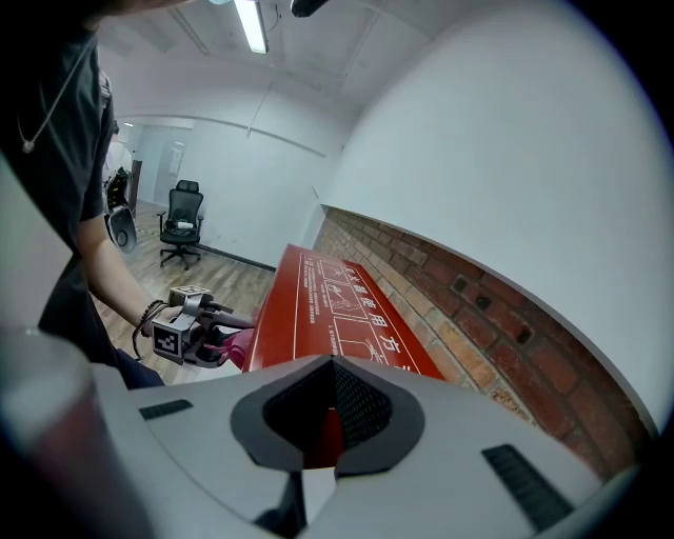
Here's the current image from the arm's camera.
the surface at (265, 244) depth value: 2584 mm.
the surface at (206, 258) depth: 2288 mm.
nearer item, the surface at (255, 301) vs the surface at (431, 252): The surface at (431, 252).
